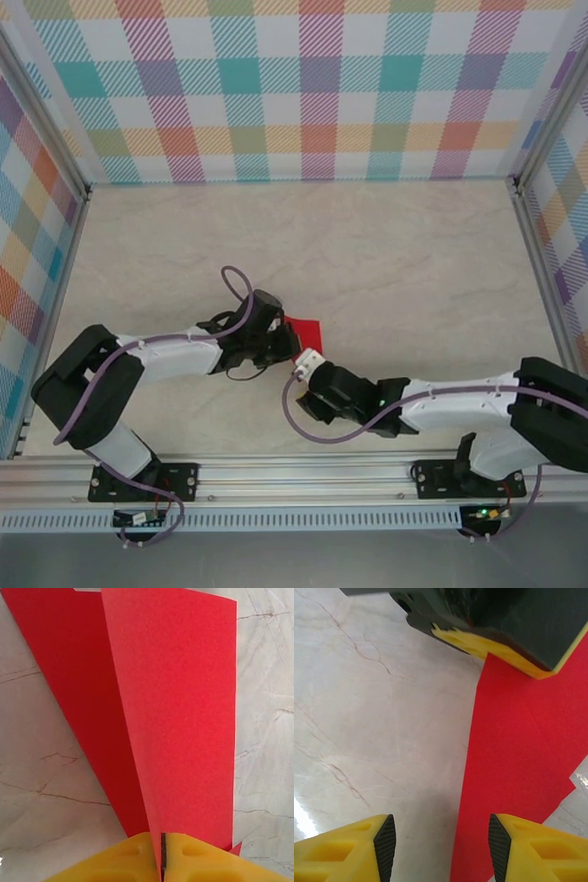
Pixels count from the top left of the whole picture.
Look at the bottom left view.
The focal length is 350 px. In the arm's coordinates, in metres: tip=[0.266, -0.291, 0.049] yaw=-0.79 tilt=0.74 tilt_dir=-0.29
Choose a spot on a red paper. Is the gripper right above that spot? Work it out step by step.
Red paper: at (174, 711)
Spot straight below the gripper: (104, 817)
Error right in the image ≈ 0.025 m
Error up in the image ≈ 0.035 m
Image right, in the arm's axes = (cos(yaw), sin(yaw)) = (cos(-0.79), sin(-0.79)) = (0.704, -0.710)
Image up, in the arm's axes = (-sin(yaw), cos(yaw)) = (0.710, 0.704)
Move = error right × image right + error up × image up = 0.025 × (0.704, -0.710) + 0.035 × (0.710, 0.704) = (0.042, 0.007) m
Goal = tip + move = (0.266, -0.291) + (0.042, 0.007) = (0.308, -0.284) m
Length of the move = √(0.042² + 0.007²) = 0.043 m
Lined up (within 0.02 m)? 0.043 ≥ 0.02, so no
